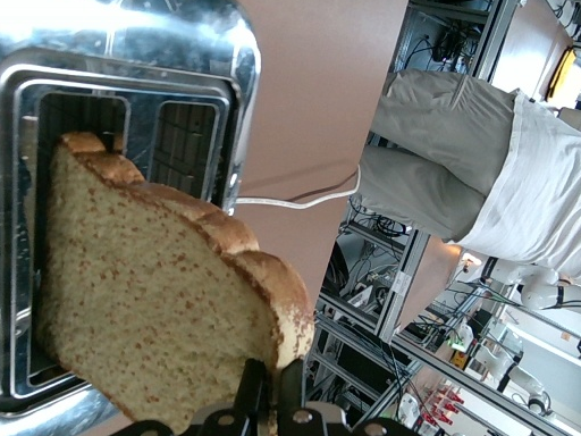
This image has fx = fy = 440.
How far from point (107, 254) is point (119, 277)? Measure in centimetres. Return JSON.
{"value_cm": 1.0}
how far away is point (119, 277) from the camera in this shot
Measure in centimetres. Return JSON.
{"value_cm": 17.3}
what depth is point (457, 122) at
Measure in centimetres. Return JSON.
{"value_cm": 99.6}
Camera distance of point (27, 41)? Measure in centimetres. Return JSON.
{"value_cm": 14.5}
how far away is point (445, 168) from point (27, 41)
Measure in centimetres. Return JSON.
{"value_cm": 106.5}
